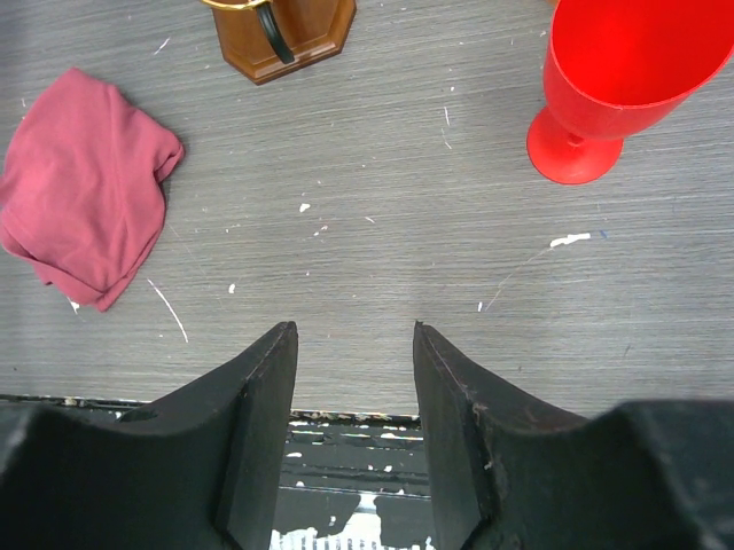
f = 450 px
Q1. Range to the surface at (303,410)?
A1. approx. 0.419 meters

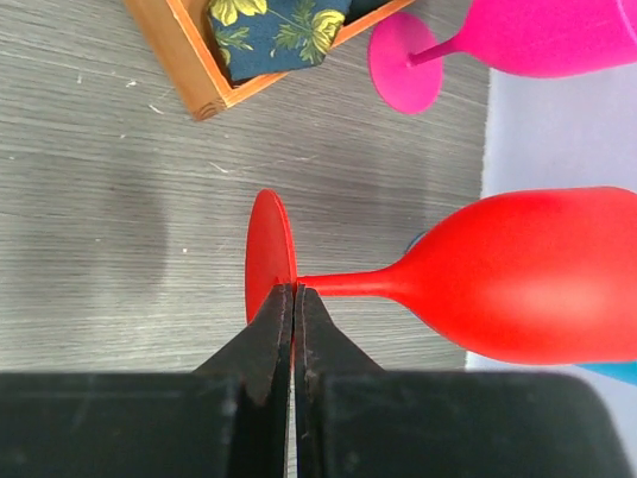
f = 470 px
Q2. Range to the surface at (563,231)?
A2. approx. 0.172 meters

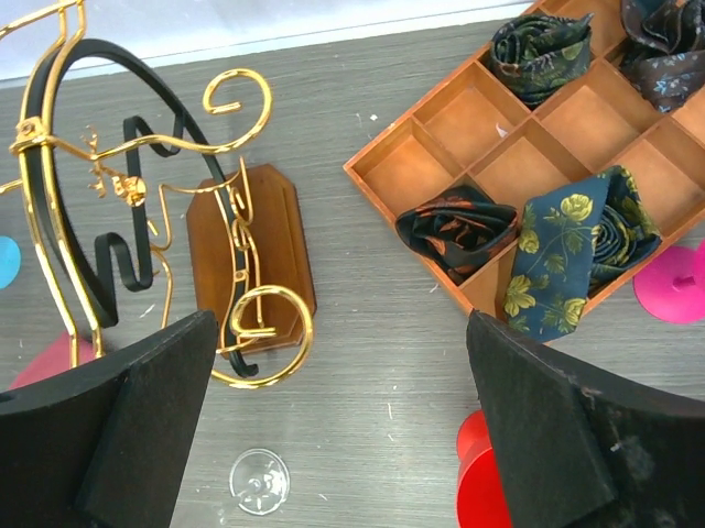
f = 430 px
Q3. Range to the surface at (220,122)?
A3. approx. 0.543 meters

